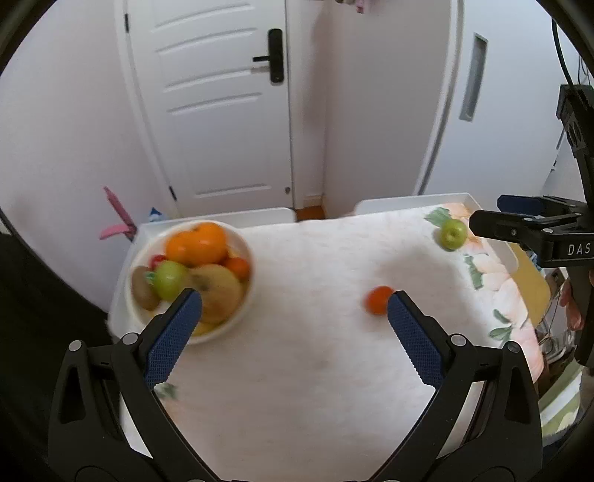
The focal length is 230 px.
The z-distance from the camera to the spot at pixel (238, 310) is 9.5 inches.
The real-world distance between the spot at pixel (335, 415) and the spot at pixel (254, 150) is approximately 46.3 inches.
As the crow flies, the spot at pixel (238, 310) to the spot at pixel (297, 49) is 41.2 inches.
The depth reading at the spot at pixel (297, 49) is 31.4 inches.
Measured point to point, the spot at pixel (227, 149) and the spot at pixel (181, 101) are 14.3 inches apart.
